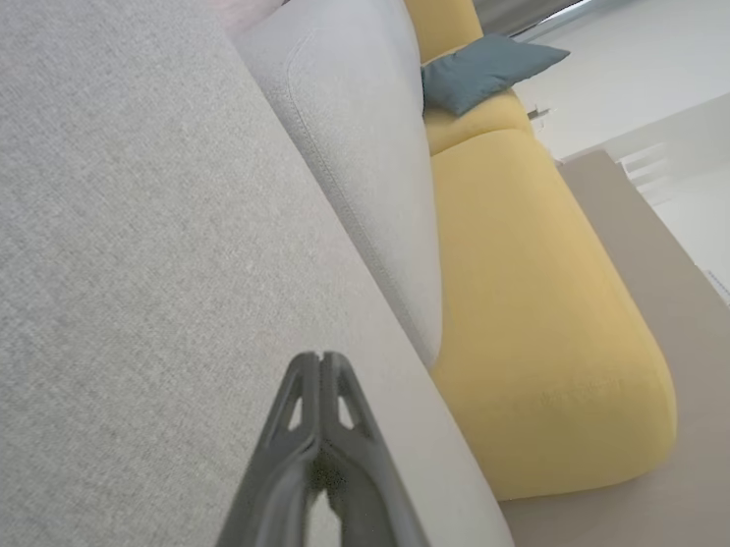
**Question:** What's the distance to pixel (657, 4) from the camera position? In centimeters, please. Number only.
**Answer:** 279.1

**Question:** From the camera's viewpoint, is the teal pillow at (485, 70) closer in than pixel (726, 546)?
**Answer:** no

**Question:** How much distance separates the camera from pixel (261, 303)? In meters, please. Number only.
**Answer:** 0.268

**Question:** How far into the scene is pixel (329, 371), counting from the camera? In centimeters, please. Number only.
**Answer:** 9.4

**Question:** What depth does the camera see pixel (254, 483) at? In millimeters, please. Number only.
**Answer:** 67

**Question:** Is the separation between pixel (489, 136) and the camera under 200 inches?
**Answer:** yes

